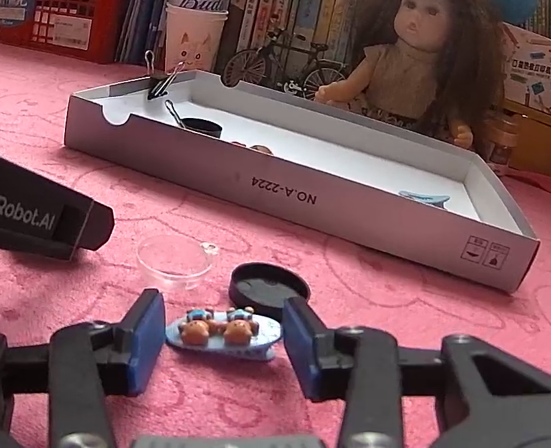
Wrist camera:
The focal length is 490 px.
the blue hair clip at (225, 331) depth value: 0.160 meters.
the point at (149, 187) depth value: 0.279 meters.
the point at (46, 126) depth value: 0.332 meters.
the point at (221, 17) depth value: 0.560 meters.
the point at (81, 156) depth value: 0.297 meters.
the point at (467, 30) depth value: 0.477 meters.
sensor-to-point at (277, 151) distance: 0.409 meters.
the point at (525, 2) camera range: 0.546 meters.
